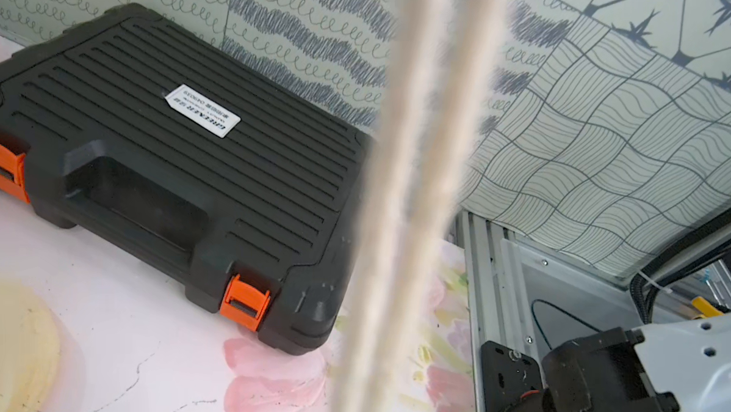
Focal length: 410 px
Measured across, the black case at (240,205) comes to 34.6 centimetres.
The distance from the camera to the black case at (240,205) is 36.7 centimetres.
Along the camera's viewing axis, the white label is 42.2 centimetres out.
